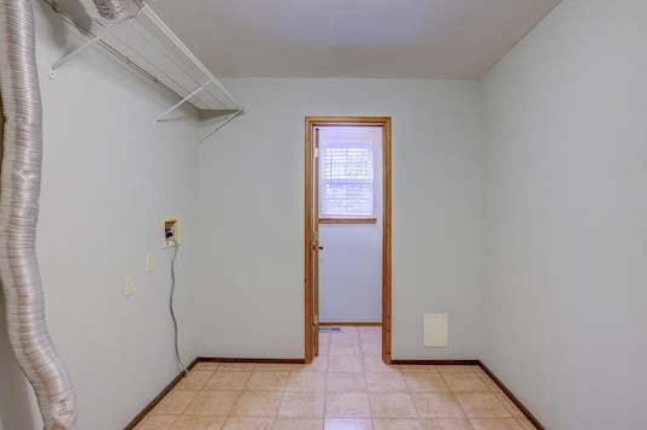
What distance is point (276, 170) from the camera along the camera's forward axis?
272cm

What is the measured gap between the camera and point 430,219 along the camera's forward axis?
2662 mm

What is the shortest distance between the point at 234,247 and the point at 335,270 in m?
1.37

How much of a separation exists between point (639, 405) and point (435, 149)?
1968 millimetres

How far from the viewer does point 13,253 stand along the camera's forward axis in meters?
1.10

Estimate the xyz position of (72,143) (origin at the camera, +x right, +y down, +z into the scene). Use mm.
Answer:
(-1102, -314, 1476)

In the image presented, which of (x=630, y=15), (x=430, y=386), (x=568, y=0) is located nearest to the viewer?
(x=630, y=15)

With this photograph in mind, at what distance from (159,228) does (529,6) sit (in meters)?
2.54

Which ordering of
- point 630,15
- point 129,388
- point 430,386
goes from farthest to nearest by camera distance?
point 430,386 → point 129,388 → point 630,15

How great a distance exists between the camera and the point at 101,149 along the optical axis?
1.65 m

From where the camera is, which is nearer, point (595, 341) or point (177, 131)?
point (595, 341)

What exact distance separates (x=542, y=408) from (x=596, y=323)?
2.42ft

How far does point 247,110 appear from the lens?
2.72 m

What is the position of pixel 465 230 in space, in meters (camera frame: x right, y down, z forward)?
(1.20, 0.13, 2.66)

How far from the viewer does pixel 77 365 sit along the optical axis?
4.98 feet

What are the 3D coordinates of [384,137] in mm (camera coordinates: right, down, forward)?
(524, -652, 2695)

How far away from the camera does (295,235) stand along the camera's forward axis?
2710 millimetres

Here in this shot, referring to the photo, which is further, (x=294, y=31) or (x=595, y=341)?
(x=294, y=31)

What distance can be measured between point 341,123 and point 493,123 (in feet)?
3.90

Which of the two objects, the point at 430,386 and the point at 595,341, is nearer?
the point at 595,341

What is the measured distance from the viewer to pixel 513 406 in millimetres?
2044

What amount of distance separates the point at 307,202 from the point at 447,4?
164cm

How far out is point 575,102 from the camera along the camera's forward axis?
59.9 inches
